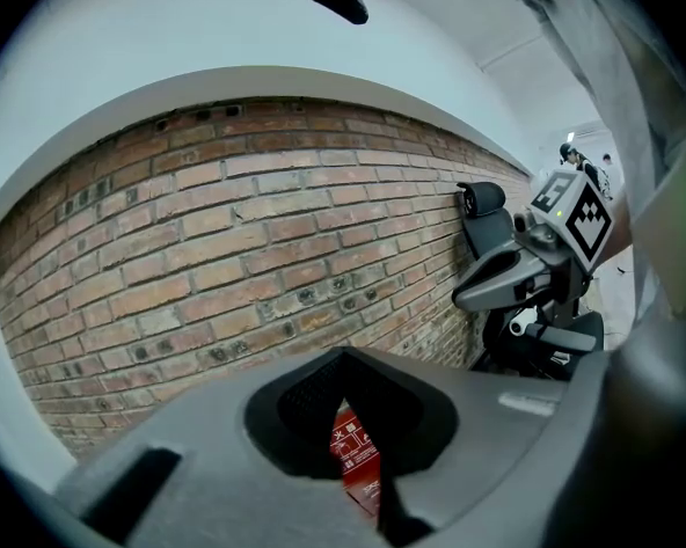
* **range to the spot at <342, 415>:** 45.8 cm.
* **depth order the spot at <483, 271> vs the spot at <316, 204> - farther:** The spot at <316, 204>.
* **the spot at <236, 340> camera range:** 35.5 cm.
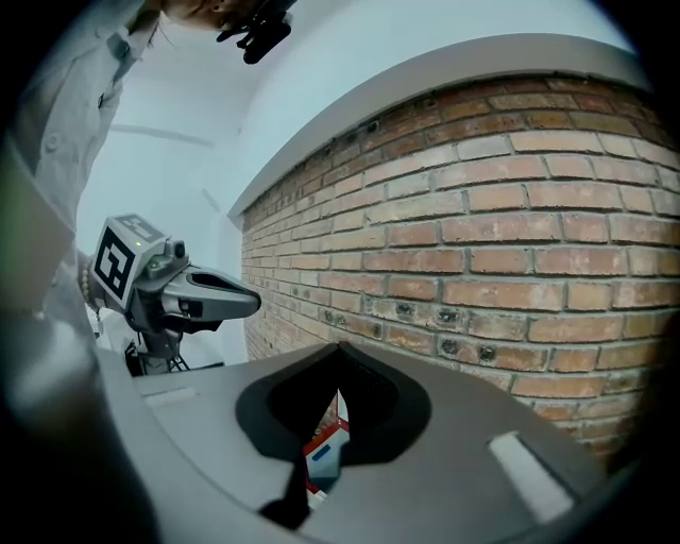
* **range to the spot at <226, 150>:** 109.9 cm.
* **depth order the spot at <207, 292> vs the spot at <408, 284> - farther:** The spot at <408, 284>.
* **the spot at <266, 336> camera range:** 87.3 cm.
